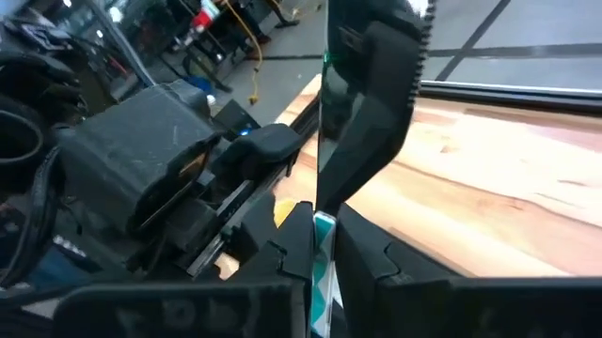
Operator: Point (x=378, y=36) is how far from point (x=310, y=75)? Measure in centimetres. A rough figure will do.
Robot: 292 centimetres
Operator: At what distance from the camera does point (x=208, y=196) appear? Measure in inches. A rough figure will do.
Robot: 6 inches
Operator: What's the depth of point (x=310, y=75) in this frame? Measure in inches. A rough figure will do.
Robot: 113 inches
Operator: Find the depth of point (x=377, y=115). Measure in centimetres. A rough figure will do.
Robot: 8 centimetres
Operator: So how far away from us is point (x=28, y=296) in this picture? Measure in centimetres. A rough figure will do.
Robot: 48 centimetres
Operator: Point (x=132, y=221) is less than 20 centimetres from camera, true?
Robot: yes
